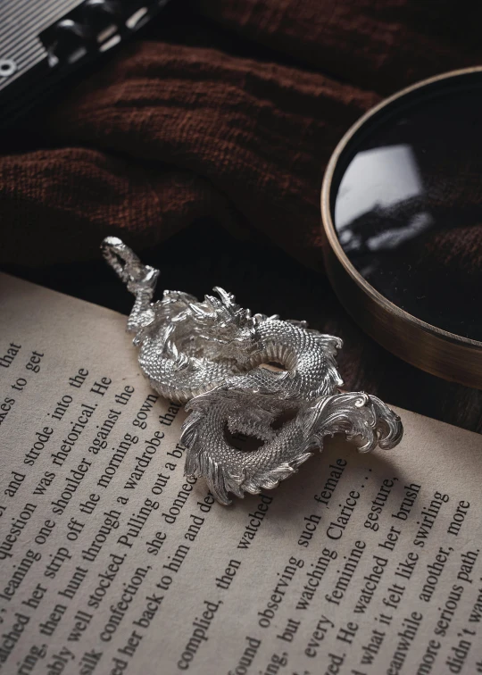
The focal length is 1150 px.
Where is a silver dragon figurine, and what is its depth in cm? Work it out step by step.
Position in the image: (244, 384)
Endpoints: (102, 247), (367, 451)
Apparent size = sqrt((367 - 102)^2 + (451 - 247)^2) = 334 px
Physical size: about 6.1 cm
Depth = focal length * physical size / apparent size = 1150 * 6.1 / 334 = 21.0 cm
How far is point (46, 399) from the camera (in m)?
0.218
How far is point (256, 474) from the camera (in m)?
0.203
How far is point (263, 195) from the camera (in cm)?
23.9
